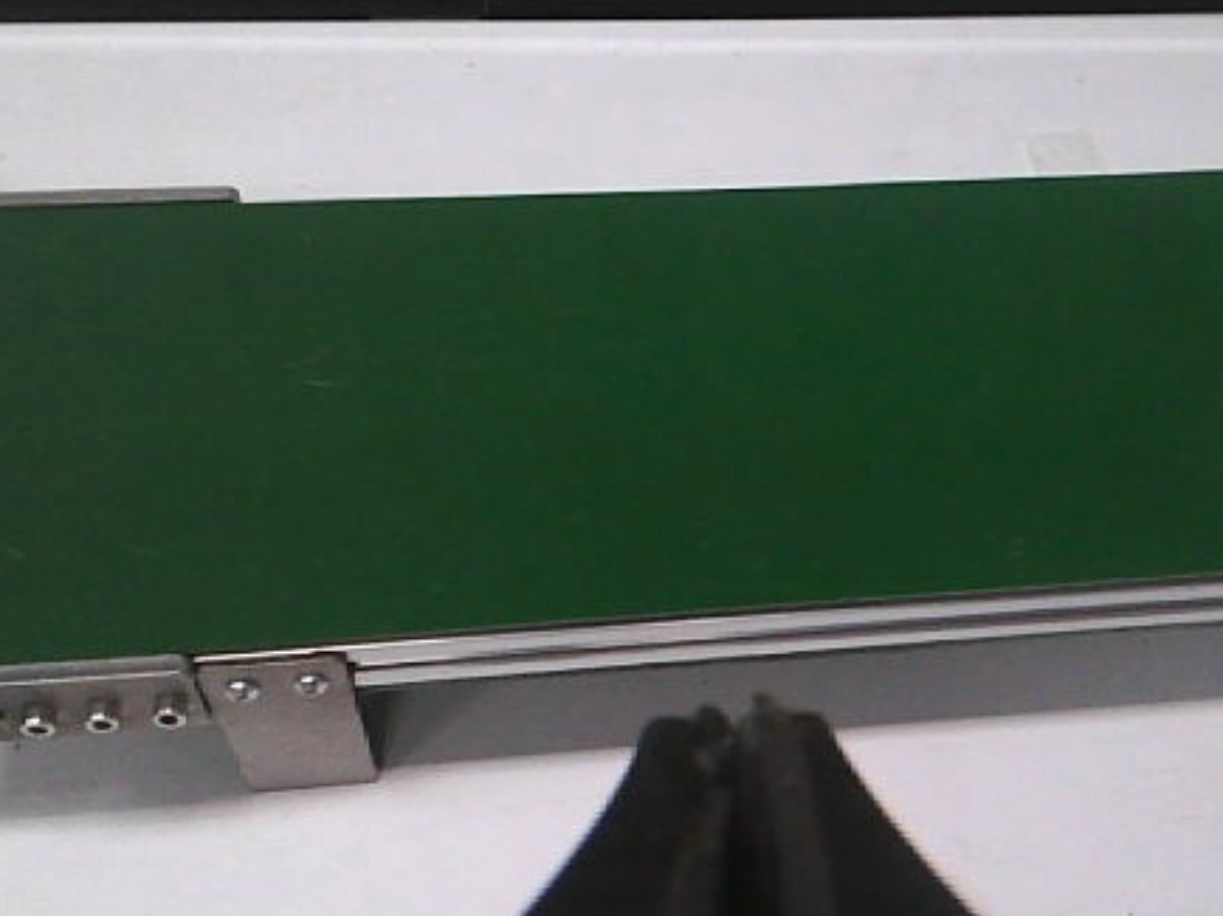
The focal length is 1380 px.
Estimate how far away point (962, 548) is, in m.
0.352
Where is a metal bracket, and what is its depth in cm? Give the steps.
Pixel: (288, 708)
Opposite edges: (220, 724), (358, 718)
Span in the image = sqrt((358 - 220)^2 + (724 - 718)^2) = 138 px
Real span: about 3.2 cm
Distance from the camera = focal length * real span / span in the image = 1380 * 3.2 / 138 = 32.0 cm
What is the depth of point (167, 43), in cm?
54.1
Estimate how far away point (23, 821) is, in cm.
36.3
